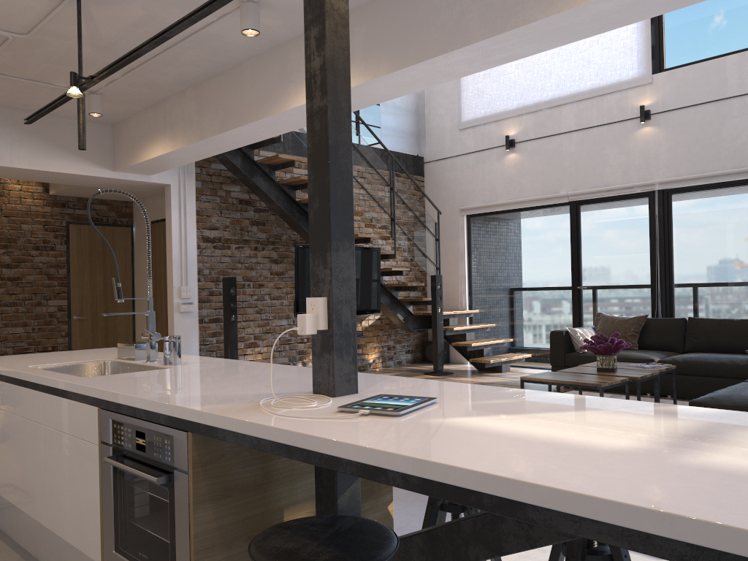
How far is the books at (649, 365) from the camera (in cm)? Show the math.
Edges: (629, 366), (673, 364)
True size ≈ 35.4 cm
Size in pixels = sqrt((673 - 629)^2 + (366 - 364)^2) = 44 px
Focal length ≈ 650 px
Distance = focal length * true size / size in pixels = 650 * 35.4 / 44 = 523.0 cm
